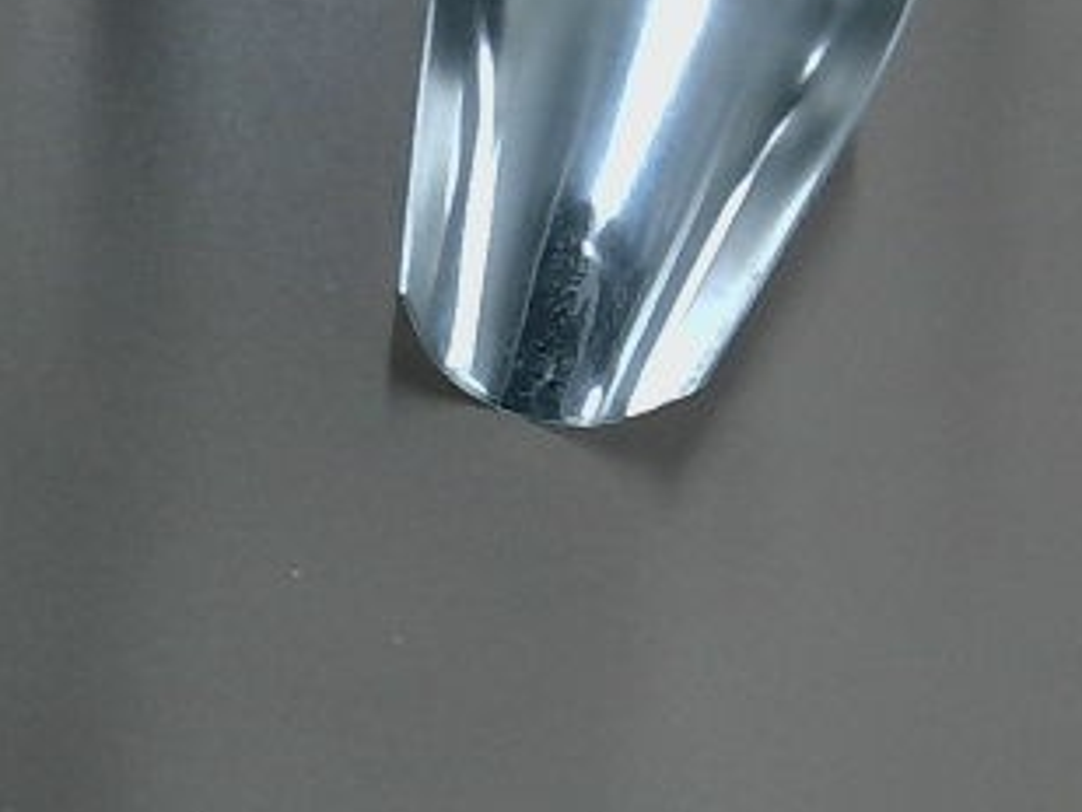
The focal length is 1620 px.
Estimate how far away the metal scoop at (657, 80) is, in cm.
34.1
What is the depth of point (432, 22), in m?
0.343
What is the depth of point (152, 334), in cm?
35.7
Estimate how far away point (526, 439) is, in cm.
36.0
